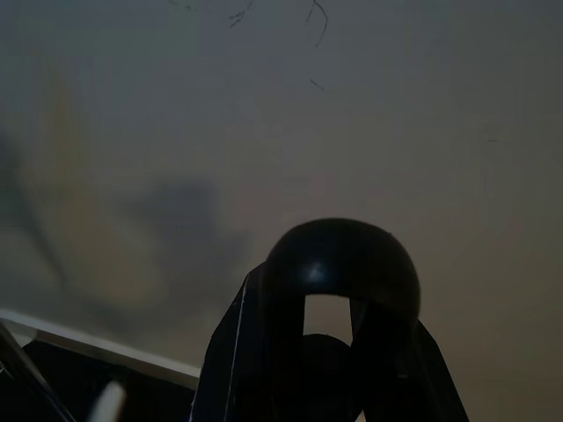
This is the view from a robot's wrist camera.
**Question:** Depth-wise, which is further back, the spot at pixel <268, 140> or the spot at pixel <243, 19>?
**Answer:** the spot at pixel <268, 140>

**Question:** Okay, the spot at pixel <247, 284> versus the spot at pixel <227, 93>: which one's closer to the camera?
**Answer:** the spot at pixel <247, 284>

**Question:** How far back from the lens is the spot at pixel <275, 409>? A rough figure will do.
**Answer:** roughly 73 mm

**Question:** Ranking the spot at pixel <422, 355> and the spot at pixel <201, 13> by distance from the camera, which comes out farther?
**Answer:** the spot at pixel <201, 13>

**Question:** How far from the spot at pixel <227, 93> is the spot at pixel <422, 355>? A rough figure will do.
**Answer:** roughly 216 mm

